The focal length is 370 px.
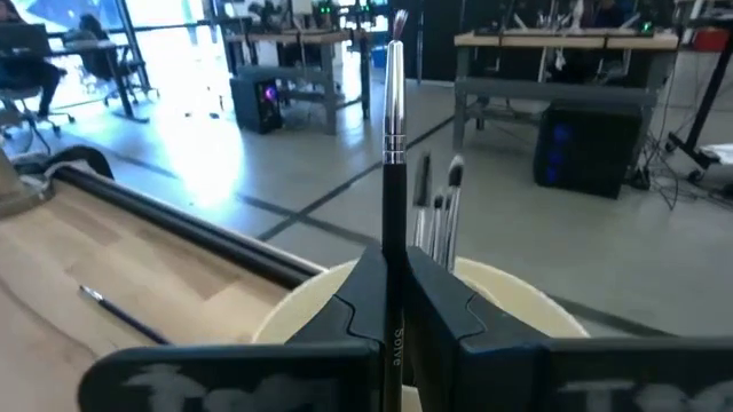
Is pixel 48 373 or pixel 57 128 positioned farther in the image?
pixel 57 128

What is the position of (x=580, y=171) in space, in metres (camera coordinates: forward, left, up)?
(2.220, -1.292, 0.188)

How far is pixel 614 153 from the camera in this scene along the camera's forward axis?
2103 millimetres

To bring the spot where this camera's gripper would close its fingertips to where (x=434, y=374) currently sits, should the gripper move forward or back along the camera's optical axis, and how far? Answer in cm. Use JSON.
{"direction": "back", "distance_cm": 3.7}

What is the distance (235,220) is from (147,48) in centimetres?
376.5

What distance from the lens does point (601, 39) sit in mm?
2118

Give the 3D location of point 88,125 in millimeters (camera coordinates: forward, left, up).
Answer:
(4010, 3001, 838)

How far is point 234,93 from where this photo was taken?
11.485ft

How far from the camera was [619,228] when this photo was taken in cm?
191.3

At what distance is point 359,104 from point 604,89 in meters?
2.557

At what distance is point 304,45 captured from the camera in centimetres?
338.0

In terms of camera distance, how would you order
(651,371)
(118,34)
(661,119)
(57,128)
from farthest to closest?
(118,34), (57,128), (661,119), (651,371)

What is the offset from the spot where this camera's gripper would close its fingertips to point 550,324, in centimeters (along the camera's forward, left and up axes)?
(6.9, -7.9, -4.0)

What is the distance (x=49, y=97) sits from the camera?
3.638 meters

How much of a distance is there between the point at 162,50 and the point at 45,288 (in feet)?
17.504

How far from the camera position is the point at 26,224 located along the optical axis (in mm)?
448

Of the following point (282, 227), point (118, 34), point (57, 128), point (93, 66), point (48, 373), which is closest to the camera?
point (48, 373)

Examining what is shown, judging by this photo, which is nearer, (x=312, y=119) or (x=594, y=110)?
(x=594, y=110)

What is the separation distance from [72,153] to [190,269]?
1.293 ft

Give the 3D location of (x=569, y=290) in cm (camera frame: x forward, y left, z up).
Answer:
(153.4, -85.1, -36.4)

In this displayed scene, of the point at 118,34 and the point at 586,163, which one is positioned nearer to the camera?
the point at 586,163

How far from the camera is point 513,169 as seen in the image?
2581 millimetres

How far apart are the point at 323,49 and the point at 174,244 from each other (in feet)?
10.338

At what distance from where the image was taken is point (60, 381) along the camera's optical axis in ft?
0.835

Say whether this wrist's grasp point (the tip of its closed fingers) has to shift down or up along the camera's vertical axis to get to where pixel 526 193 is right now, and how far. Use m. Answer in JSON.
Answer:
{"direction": "up", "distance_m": 0.070}

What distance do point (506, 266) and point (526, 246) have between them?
0.203 meters

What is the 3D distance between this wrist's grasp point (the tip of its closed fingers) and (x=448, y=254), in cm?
5.6
